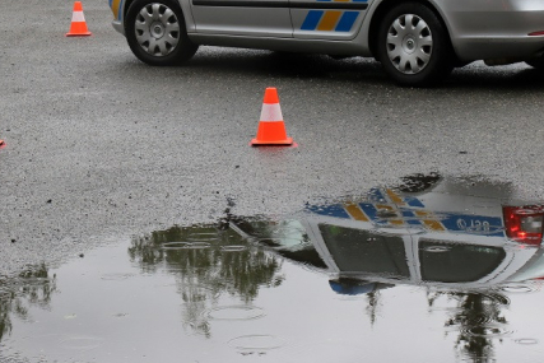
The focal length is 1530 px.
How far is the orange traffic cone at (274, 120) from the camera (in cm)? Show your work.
Opposite edges: (271, 86), (271, 145)
Real span ≈ 37.6 cm
Span in the image = 145 - 86 = 59 px
Depth = focal length * real span / span in the image = 1530 * 37.6 / 59 = 975.1 cm
